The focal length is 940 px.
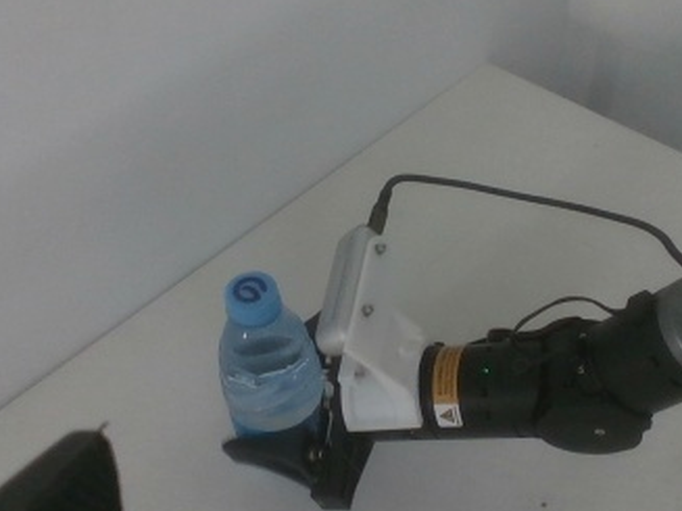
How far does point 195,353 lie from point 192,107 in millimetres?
189

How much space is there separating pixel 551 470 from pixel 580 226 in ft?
0.772

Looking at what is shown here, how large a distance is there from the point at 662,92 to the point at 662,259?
324 millimetres

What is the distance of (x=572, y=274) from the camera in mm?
752

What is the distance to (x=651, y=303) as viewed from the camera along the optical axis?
46.8 centimetres

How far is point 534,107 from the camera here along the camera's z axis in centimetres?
90.0

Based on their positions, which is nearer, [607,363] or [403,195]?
[607,363]

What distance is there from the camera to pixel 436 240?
2.593 ft

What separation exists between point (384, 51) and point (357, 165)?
107 millimetres

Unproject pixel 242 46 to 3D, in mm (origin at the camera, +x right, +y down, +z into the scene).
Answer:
(-72, -153, 698)

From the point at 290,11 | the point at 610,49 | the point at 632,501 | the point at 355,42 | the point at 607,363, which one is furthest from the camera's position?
the point at 610,49

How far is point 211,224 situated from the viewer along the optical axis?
778 millimetres

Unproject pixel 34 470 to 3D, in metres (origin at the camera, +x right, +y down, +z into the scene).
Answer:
(-0.033, 0.023, 0.105)

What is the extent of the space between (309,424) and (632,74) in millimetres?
625

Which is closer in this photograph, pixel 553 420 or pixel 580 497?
pixel 553 420

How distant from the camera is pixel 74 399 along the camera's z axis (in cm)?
71.7

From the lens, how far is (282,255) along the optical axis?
0.797 metres

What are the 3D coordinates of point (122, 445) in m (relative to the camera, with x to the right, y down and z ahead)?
(-0.156, 0.136, 0.685)

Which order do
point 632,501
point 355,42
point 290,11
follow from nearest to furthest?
point 632,501 → point 290,11 → point 355,42

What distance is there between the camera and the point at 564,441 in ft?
1.669

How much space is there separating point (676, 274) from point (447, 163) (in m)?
0.227

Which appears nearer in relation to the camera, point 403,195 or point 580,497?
point 580,497

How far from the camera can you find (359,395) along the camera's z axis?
541 millimetres
